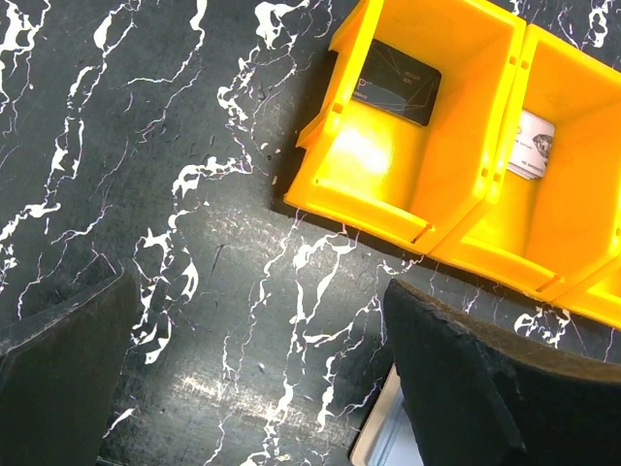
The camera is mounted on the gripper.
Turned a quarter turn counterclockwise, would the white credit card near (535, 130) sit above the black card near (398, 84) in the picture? yes
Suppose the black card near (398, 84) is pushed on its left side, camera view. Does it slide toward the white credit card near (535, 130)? yes
